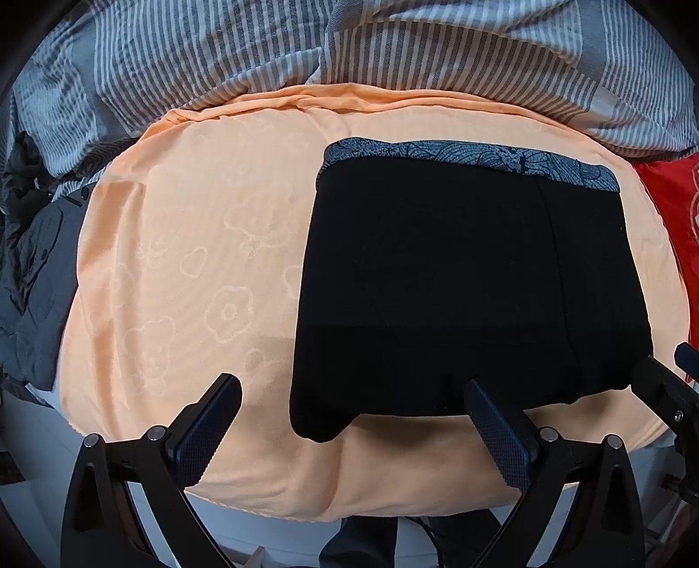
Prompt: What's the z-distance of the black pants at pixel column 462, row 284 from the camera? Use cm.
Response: roughly 13.5 centimeters

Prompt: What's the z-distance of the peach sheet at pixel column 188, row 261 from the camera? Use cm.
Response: roughly 23.0 centimeters

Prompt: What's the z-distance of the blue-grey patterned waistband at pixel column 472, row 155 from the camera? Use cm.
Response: roughly 16.1 centimeters

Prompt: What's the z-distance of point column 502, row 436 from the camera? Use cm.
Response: roughly 6.7 centimeters

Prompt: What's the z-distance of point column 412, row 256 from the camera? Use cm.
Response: roughly 14.3 centimeters

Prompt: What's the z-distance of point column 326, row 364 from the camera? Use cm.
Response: roughly 13.3 centimeters

